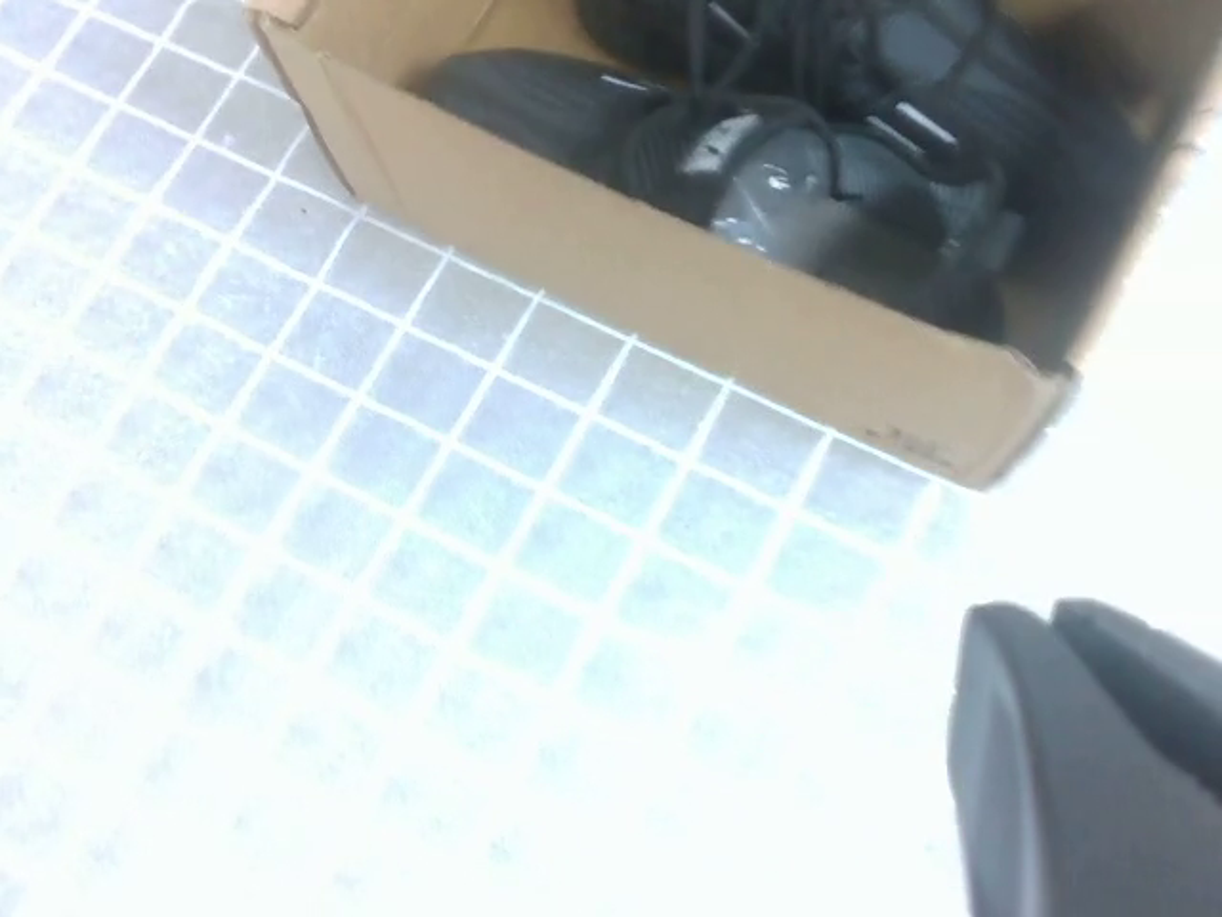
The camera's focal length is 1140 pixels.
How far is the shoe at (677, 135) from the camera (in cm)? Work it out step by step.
Actual span: about 23.8 cm
Endpoints: (473, 52), (988, 262)
Span in pixels = sqrt((988 - 473)^2 + (262 - 52)^2) = 556 px
Depth = focal length * actual span / span in pixels = 1140 * 23.8 / 556 = 48.8 cm
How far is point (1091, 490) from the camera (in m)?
0.470
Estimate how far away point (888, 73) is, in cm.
45.5
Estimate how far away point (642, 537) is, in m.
0.482
